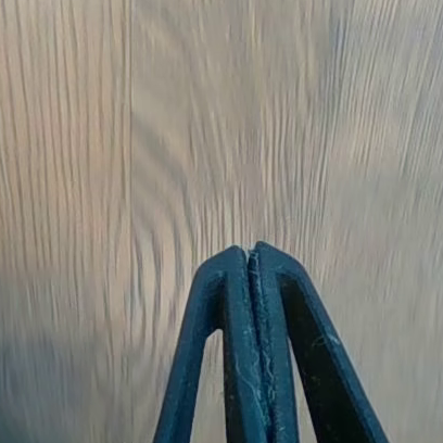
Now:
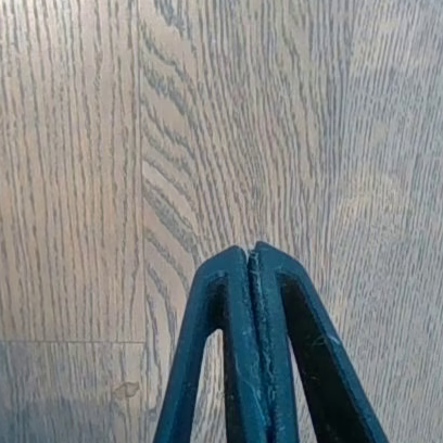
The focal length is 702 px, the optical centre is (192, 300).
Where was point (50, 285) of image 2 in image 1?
[32, 218]
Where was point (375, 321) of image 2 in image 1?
[366, 266]
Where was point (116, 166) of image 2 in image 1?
[104, 95]
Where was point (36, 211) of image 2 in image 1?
[18, 140]
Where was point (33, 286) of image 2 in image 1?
[14, 218]
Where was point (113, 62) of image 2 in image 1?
out of view
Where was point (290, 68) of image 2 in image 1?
out of view
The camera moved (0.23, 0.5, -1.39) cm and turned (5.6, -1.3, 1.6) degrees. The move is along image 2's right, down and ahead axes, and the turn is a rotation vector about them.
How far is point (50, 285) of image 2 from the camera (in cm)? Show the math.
Match in image 1: (32, 218)
Lens distortion: small
Without the rotation = (32, 218) rotated by (-5.6, 1.3, -1.6) degrees = (48, 291)
Shift in y = 291 - 285 = 6 px, too small to triangulate
Depth ~ 48.2 cm
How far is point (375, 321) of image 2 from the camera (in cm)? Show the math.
Match in image 1: (366, 266)
Lens distortion: small
Without the rotation = (366, 266) rotated by (-5.6, 1.3, -1.6) degrees = (383, 330)
Shift in y = 330 - 321 = 9 px, too small to triangulate
Depth ~ 48.1 cm
